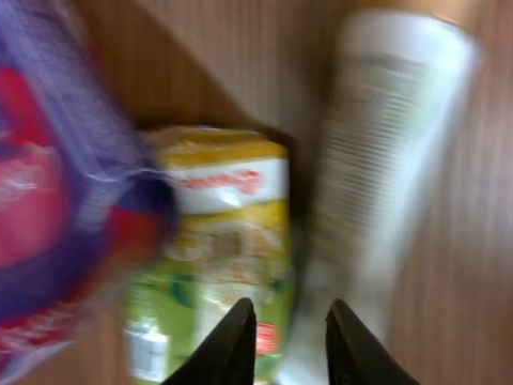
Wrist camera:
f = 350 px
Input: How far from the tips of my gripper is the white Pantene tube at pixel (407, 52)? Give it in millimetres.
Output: about 136mm
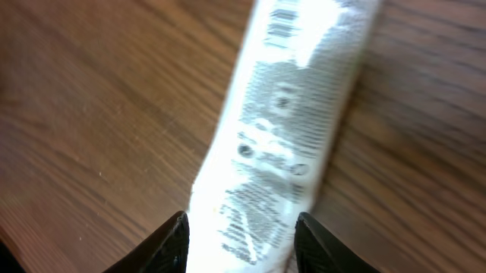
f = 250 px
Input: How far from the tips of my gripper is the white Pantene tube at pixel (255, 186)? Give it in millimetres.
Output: about 33mm
